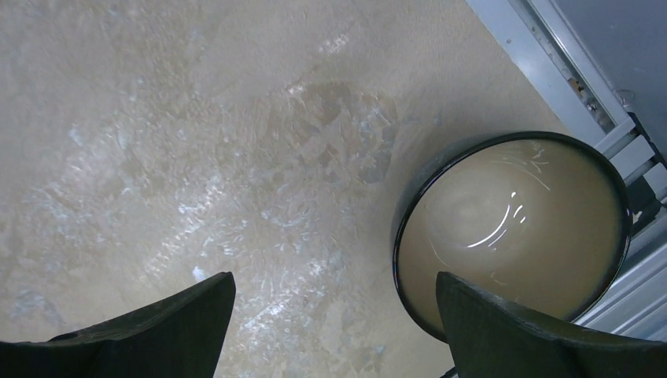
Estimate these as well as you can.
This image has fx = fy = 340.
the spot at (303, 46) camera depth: 20cm
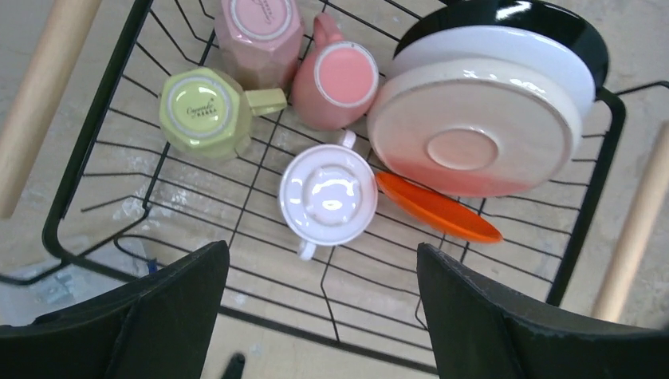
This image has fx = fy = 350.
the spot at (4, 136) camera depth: 19cm
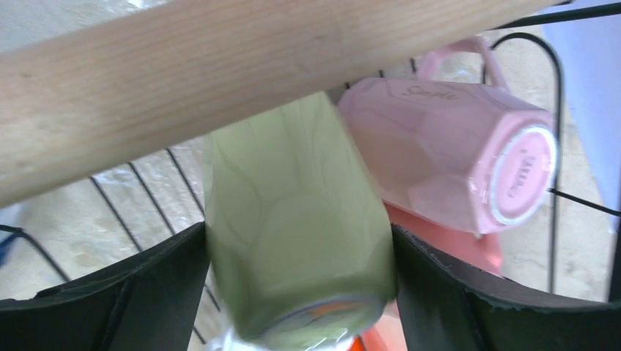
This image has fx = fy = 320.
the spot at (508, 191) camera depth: 14cm
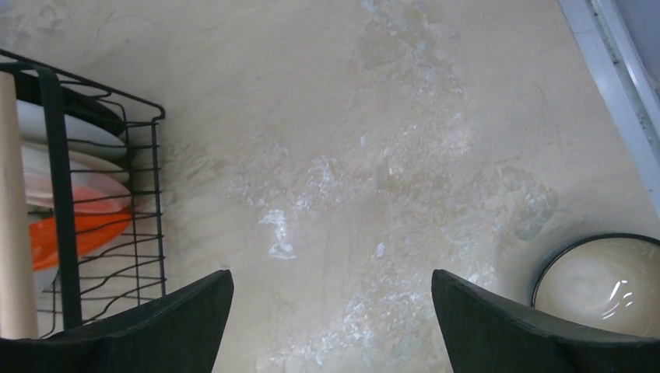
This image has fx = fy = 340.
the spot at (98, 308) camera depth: 46cm
